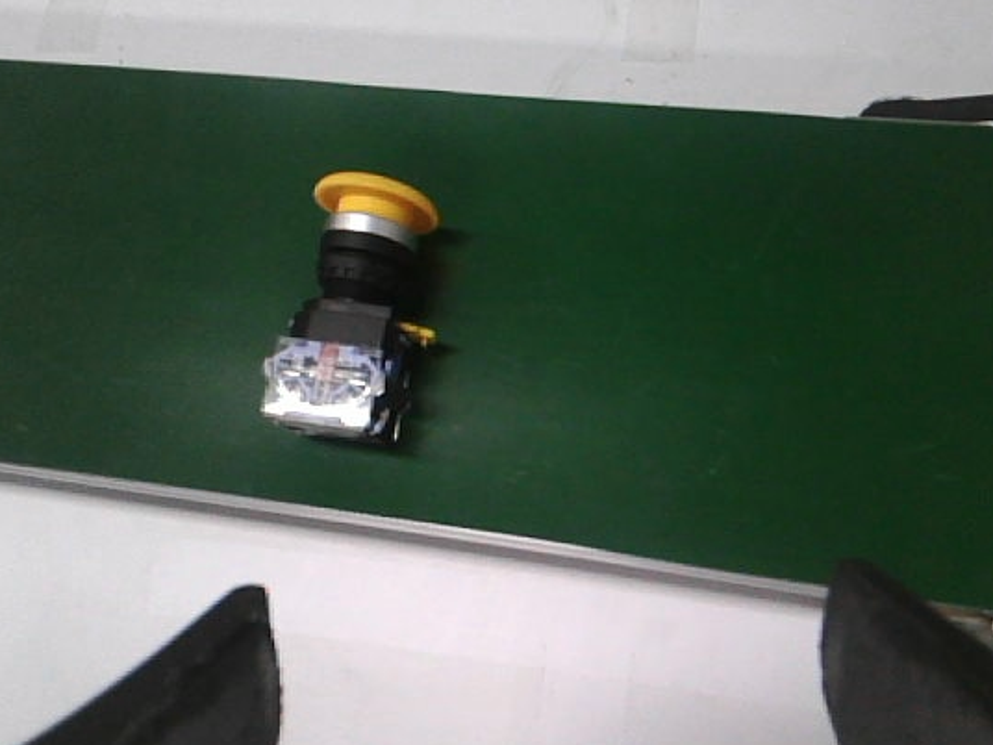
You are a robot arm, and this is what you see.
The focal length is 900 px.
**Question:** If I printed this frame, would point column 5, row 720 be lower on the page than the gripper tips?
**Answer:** Yes.

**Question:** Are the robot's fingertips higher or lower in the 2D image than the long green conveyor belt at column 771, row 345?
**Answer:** The robot's fingertips are lower in the 2D image.

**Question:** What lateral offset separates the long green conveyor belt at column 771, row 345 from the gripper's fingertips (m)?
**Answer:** Close to 0.067m to the right.

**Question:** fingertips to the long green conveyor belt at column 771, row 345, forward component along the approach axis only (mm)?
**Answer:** Approx. 160mm.

